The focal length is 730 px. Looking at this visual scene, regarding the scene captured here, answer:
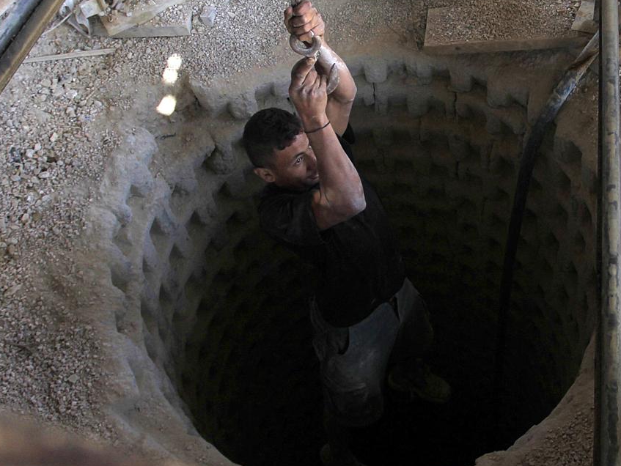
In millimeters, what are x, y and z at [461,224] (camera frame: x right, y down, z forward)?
(932, -53, 4534)

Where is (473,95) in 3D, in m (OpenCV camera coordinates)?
(0.83, -0.70, 3.74)

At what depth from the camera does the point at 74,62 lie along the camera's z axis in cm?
363

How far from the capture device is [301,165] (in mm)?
2846

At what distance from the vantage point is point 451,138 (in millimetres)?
4036

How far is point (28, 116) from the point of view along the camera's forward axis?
339 cm

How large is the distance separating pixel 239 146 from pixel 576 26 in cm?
174

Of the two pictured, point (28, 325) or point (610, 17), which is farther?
point (28, 325)

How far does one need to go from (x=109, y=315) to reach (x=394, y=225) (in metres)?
2.44

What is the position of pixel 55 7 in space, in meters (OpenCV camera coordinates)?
(-0.74, -0.66, 2.11)

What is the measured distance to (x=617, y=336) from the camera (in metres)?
1.75

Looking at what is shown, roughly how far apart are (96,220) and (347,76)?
121 cm

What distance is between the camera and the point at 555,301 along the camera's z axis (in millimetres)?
3880

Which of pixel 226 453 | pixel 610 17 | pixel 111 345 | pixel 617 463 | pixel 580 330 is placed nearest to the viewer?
pixel 617 463

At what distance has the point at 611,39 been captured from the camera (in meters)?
2.21

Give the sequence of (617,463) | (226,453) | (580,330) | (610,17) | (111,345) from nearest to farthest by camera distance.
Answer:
(617,463) < (610,17) < (111,345) < (580,330) < (226,453)

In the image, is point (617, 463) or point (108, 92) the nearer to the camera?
point (617, 463)

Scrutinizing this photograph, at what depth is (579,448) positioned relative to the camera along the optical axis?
233 cm

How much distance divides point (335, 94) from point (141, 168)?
1022mm

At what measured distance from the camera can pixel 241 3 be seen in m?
3.82

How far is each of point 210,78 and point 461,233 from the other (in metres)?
1.91

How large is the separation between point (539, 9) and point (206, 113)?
169 centimetres
